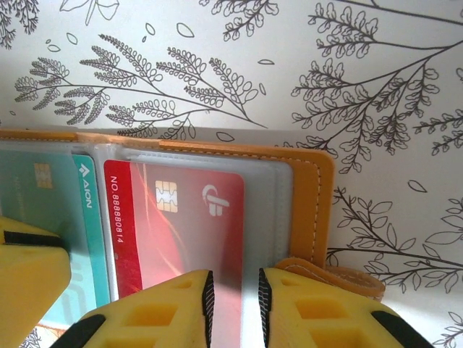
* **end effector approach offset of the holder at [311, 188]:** 0.7 centimeters
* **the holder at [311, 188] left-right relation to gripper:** Right
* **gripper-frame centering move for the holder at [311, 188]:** 2.3 centimeters right, 3.1 centimeters up
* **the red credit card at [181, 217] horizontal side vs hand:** Left
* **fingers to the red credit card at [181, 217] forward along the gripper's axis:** 1.3 centimeters
